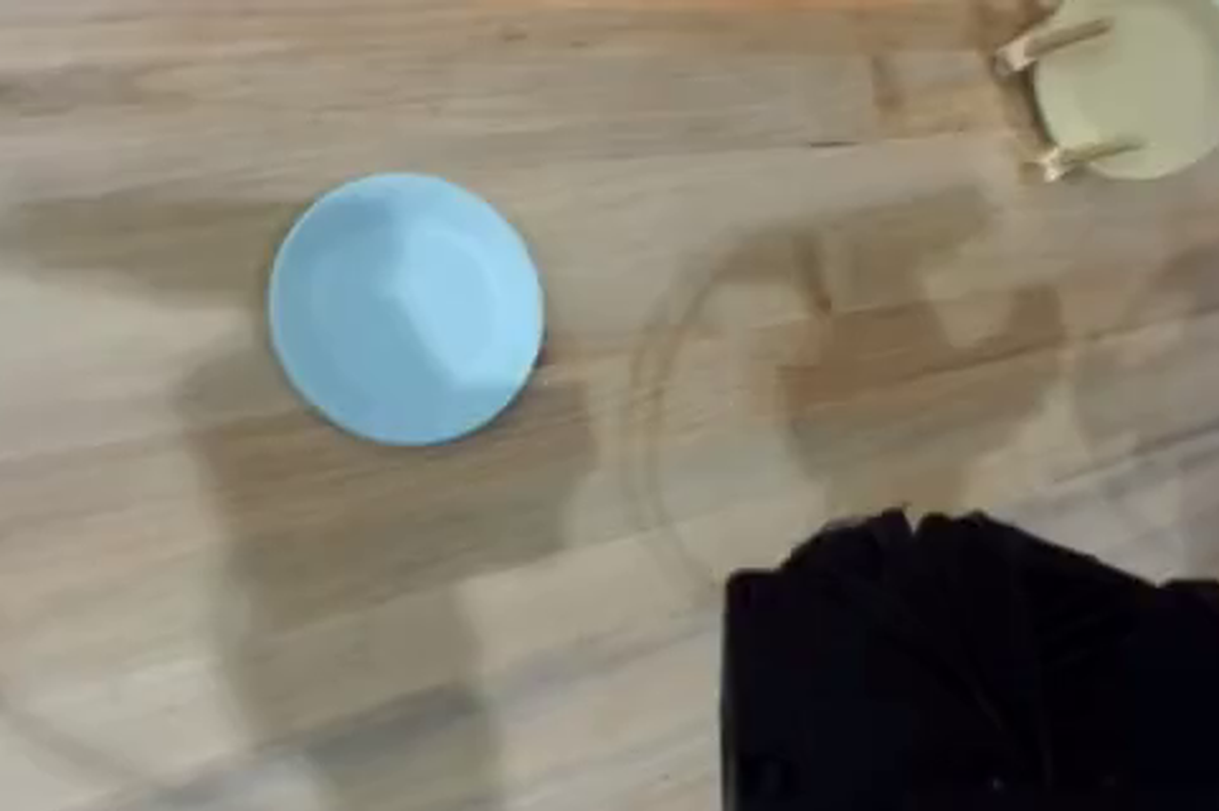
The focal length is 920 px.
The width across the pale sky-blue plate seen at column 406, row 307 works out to 11.5 centimetres.
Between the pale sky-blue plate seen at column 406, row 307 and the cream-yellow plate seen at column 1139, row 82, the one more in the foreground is the pale sky-blue plate.
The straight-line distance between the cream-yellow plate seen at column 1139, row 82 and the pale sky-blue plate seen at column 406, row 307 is 40.7 centimetres.
